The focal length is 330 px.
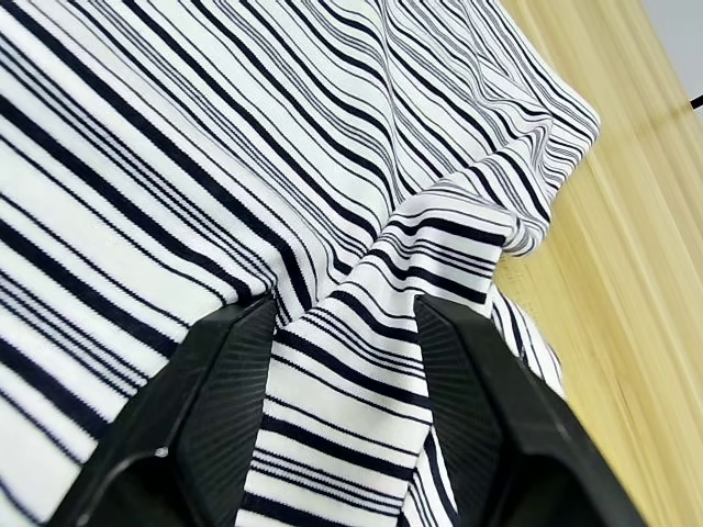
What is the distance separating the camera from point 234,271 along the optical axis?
95 millimetres

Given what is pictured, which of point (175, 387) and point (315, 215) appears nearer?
point (175, 387)

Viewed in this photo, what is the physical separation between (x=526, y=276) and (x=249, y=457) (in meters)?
0.172

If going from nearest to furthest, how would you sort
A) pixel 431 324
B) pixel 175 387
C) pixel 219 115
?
pixel 175 387 < pixel 431 324 < pixel 219 115

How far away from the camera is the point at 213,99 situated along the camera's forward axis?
112mm

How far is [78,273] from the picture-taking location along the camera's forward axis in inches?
3.11

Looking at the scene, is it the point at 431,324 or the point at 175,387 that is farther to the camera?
the point at 431,324

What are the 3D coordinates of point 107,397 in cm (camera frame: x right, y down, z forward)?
(-5.5, 2.6, 7.5)

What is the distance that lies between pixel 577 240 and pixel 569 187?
0.135ft

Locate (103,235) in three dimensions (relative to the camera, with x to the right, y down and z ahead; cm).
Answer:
(-6.2, -1.1, 8.4)

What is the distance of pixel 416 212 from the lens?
0.135m

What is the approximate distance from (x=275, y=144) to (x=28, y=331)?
0.089m

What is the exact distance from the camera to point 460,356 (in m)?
0.066

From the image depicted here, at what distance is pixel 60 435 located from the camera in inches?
2.72

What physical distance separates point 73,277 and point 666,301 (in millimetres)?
393

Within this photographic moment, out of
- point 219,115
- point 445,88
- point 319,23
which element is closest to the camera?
point 219,115

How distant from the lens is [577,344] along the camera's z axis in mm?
205

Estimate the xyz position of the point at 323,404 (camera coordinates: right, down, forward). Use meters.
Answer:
(-0.008, 0.038, 0.103)

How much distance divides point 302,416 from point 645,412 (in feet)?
0.816

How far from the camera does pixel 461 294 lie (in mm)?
121

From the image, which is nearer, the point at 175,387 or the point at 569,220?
the point at 175,387

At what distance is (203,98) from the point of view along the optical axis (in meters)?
0.110
